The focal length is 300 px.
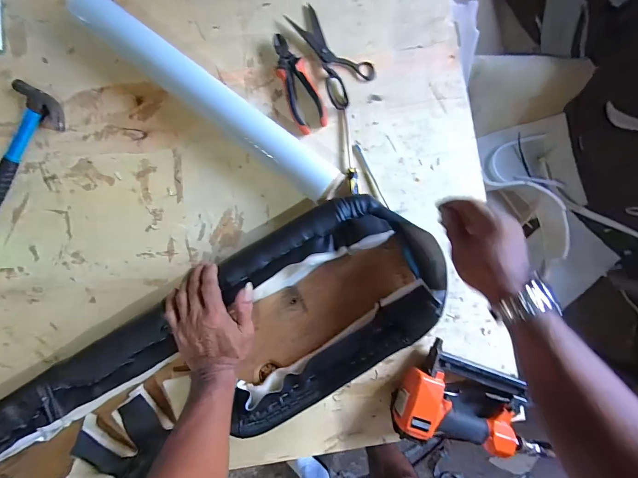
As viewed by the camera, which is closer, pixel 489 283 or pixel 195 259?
pixel 489 283

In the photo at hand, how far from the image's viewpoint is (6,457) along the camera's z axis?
1.406ft

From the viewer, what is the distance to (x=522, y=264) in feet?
1.07

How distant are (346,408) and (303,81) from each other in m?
0.58

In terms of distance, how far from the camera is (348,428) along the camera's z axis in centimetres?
53.4

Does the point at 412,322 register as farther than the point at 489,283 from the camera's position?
Yes

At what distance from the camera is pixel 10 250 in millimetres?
527

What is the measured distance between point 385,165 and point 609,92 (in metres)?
0.91

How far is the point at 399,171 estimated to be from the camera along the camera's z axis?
53.1 cm

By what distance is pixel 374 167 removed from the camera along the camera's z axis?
534 millimetres

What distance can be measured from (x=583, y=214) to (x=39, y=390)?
4.574 ft

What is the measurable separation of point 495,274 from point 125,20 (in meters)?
0.64

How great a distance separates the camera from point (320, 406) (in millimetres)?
540

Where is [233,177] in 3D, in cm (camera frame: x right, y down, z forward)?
(-15.1, -10.8, 53.2)

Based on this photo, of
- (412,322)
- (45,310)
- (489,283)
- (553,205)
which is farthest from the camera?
(553,205)

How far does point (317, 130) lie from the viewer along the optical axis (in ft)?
1.73

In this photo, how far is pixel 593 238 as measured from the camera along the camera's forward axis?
0.97 metres

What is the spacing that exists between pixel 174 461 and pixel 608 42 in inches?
54.73

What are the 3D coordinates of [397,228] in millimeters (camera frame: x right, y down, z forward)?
(113, -15, 437)

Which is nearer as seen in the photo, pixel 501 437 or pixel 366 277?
pixel 366 277

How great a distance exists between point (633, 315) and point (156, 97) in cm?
144.7

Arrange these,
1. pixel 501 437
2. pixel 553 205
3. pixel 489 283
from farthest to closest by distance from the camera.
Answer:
pixel 553 205 > pixel 501 437 > pixel 489 283

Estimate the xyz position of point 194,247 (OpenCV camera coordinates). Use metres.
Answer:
(-0.220, 0.015, 0.534)
